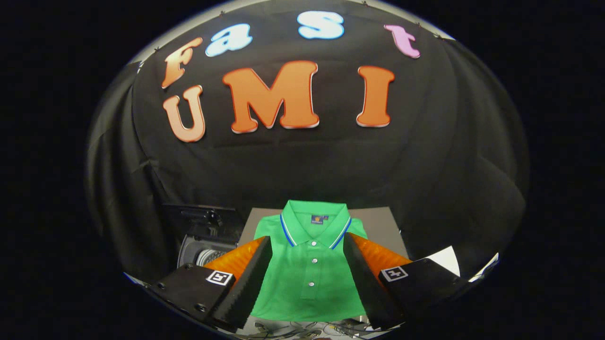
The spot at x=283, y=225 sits 32.3 cm from the camera.
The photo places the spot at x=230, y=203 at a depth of 84.7 cm.
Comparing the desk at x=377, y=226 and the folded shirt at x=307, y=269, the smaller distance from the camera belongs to the folded shirt.
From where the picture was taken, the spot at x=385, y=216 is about 36.0 cm away.
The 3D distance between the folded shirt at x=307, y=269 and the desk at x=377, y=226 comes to 20.4 cm.
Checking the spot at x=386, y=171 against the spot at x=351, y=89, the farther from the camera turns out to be the spot at x=386, y=171.
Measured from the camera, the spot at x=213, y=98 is 48.2 cm away.
